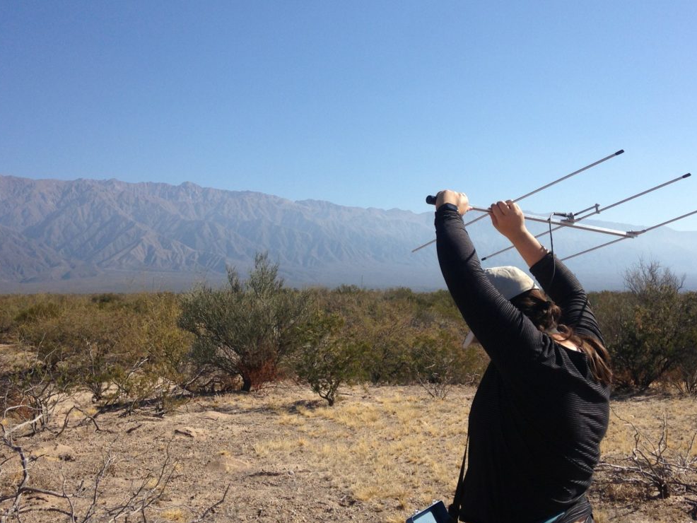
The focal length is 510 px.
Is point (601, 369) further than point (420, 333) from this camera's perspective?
No

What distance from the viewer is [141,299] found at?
1899 cm

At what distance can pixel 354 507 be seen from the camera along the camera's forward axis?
486 cm

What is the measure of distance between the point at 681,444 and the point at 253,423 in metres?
5.95

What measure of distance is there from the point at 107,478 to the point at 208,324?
222 inches

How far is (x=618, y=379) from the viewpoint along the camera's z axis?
450 inches

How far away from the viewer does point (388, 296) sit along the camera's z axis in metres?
28.0

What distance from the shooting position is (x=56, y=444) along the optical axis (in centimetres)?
637

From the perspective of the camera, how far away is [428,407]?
30.5 ft

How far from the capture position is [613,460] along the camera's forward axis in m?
5.94

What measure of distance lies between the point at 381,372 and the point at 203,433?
6273mm

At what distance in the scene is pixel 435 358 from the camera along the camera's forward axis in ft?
38.6

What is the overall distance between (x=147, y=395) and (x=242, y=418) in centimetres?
161

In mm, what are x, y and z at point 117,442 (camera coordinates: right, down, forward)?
(-3011, 2368, 6653)

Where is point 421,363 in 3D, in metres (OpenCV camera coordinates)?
(1.73, 2.41, 11.95)

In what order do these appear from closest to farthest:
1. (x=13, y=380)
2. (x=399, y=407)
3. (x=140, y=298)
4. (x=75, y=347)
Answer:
(x=13, y=380), (x=399, y=407), (x=75, y=347), (x=140, y=298)

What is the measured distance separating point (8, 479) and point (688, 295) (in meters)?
16.1

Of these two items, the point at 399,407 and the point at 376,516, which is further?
the point at 399,407

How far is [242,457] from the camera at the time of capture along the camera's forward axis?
6.33 metres

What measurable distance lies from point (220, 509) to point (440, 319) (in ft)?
52.6

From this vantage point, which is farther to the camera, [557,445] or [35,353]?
[35,353]

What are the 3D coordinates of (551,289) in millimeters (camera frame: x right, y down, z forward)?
(820, 113, 2040)

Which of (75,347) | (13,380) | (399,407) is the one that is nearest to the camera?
(13,380)
